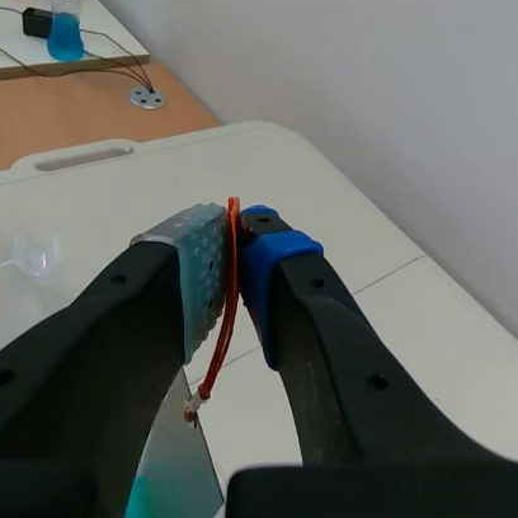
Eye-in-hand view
Find the true width of the blue solution @ (65, 46). I need it in inches. Digits only.
Answer: 2.4
What's the biggest dimension of the blue solution @ (65, 46)? I need it in inches. Digits only.
Answer: 3.6
